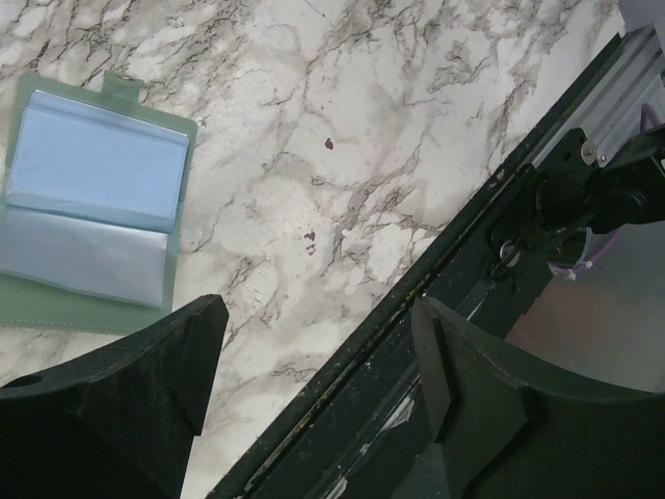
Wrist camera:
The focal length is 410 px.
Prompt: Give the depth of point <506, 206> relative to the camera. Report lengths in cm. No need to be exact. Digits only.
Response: 45

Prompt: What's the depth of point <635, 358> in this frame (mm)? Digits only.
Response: 594

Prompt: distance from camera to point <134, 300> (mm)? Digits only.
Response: 241

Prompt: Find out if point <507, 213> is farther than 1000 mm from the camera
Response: no

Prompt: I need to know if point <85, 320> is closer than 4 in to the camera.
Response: no

